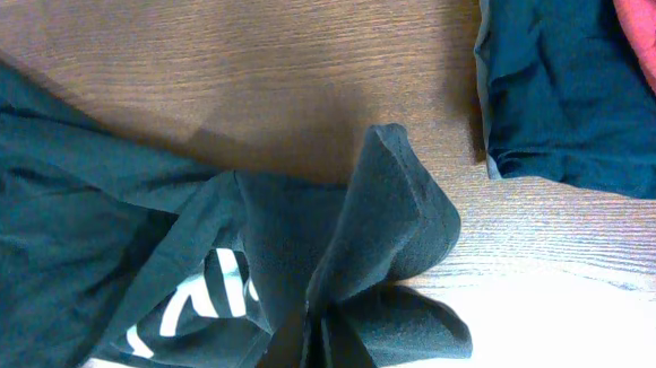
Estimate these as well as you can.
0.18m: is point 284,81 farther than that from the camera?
yes
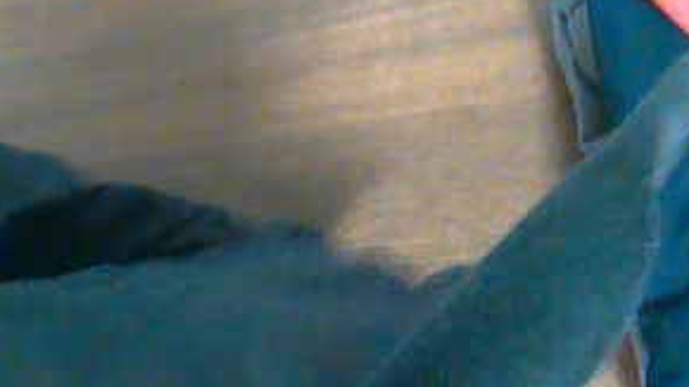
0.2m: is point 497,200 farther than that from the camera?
yes
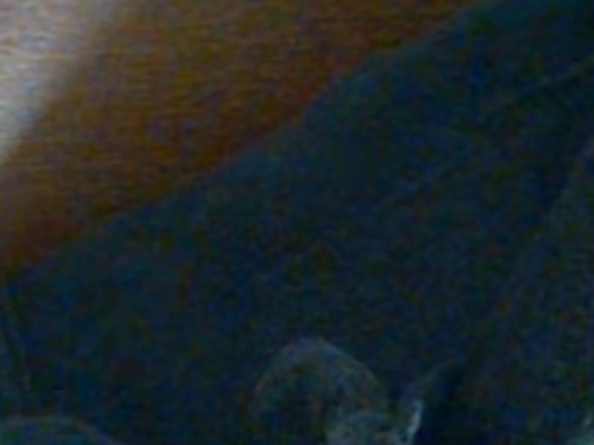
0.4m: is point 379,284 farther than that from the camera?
no
